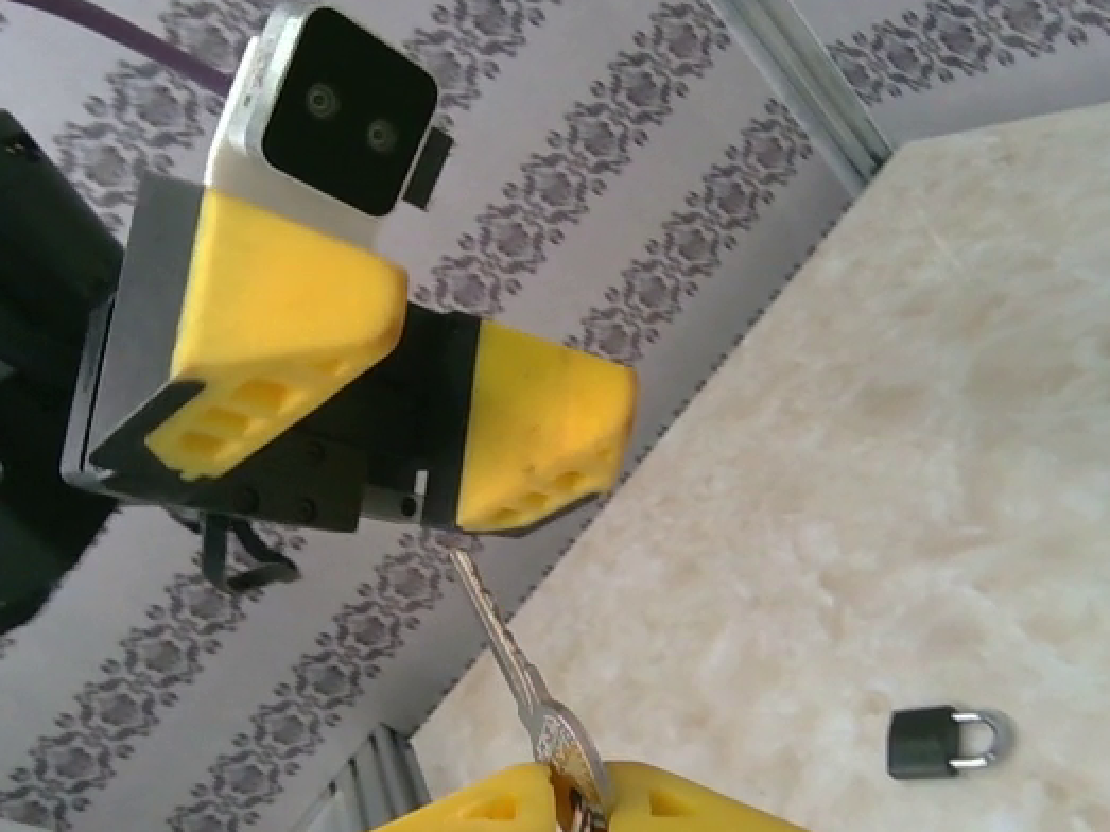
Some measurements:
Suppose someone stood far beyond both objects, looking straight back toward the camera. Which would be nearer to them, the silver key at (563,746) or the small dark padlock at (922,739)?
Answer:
the small dark padlock
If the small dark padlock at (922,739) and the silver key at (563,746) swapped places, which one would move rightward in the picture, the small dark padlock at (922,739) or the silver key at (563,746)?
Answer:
the silver key
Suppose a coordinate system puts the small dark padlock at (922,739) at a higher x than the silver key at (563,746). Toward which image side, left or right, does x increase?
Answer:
right
